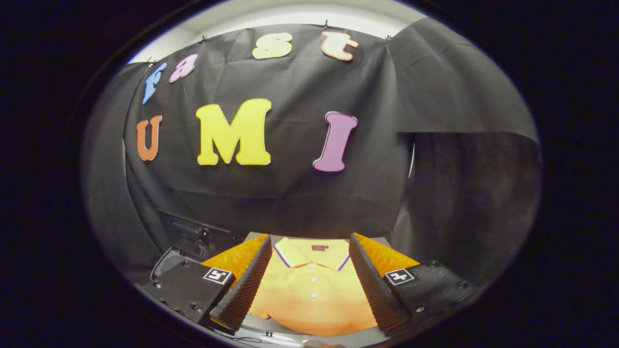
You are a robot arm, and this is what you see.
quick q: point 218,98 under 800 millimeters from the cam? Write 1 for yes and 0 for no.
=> 1
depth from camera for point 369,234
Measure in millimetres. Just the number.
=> 712
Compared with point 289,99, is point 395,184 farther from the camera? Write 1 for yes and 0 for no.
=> 1
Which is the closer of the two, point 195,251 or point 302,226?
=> point 195,251
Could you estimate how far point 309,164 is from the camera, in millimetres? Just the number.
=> 638
